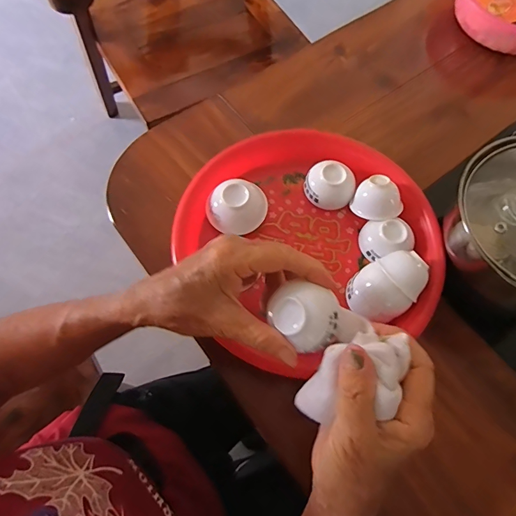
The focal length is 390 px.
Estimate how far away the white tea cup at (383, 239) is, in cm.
39.5
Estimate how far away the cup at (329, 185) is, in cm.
41.6
